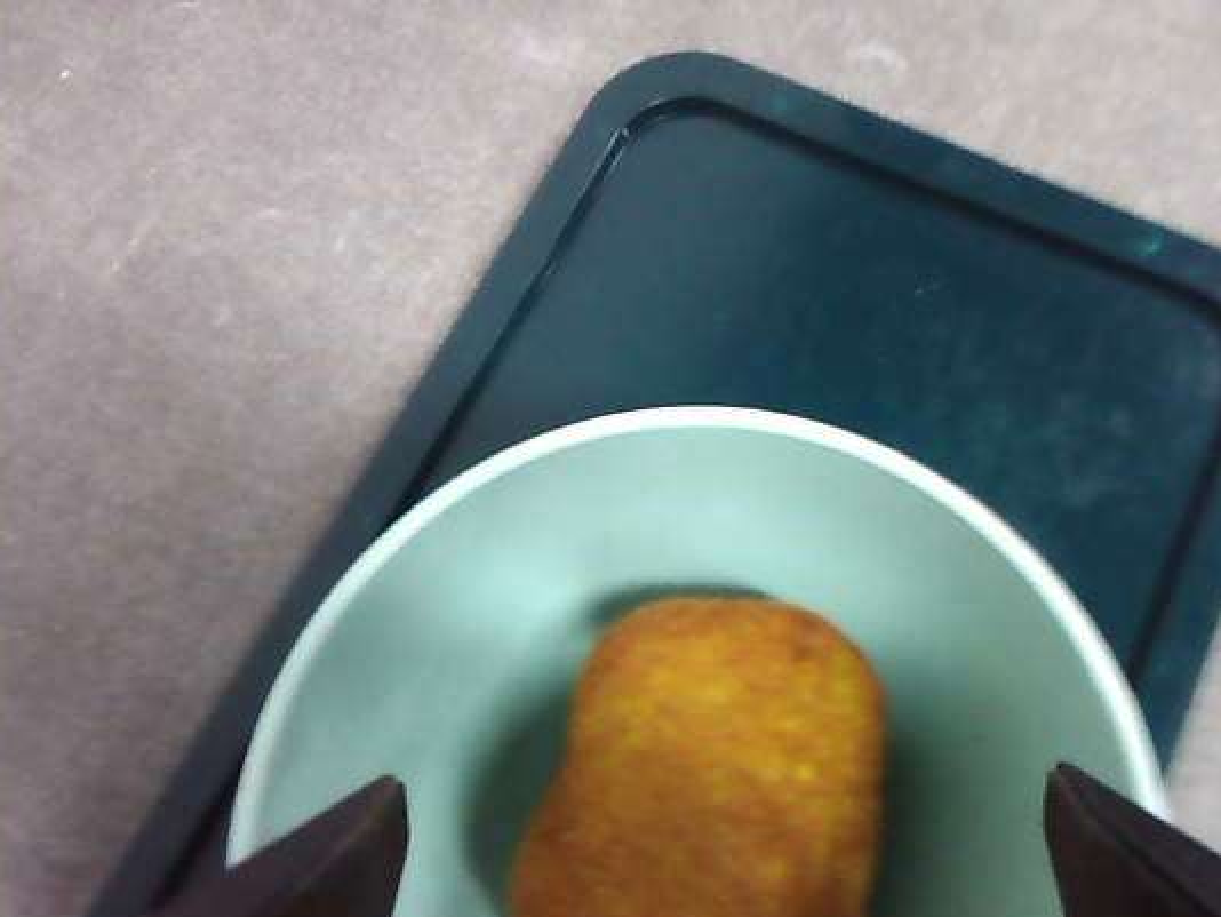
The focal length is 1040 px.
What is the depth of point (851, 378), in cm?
21.9
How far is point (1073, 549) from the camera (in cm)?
20.6
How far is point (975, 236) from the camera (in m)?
0.229
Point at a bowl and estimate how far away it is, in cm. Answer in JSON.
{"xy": [442, 664], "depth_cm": 17.3}
